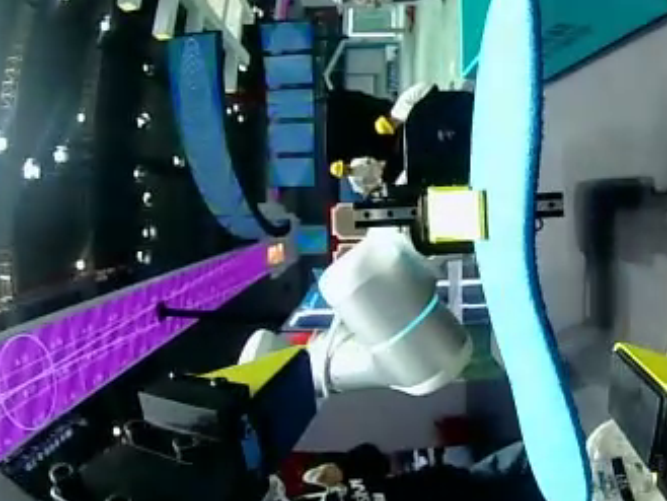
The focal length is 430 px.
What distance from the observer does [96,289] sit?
6.157 metres

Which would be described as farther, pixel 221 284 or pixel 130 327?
pixel 221 284

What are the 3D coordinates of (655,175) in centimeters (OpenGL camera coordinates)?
(31.7, 7.0, -33.5)

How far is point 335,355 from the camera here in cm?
52.7

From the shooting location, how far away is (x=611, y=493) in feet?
0.592

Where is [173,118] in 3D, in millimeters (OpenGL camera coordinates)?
(-3002, 2197, -7141)

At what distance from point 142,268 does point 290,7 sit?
18.005ft

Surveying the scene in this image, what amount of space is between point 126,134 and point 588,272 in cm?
709.0

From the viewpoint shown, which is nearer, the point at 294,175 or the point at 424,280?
the point at 424,280

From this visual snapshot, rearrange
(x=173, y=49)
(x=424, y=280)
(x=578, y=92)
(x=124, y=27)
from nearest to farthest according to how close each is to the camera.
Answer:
(x=424, y=280) → (x=578, y=92) → (x=124, y=27) → (x=173, y=49)

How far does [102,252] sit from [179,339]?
7.483ft

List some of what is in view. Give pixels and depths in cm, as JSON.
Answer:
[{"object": "insole", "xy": [513, 199], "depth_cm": 14.1}]

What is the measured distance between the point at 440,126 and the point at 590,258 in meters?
0.359

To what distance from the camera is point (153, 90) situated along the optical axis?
6520 mm

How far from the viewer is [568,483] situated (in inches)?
5.94

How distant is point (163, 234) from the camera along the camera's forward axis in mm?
7356

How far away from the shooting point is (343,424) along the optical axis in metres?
4.533

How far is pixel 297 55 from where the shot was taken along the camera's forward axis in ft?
23.514
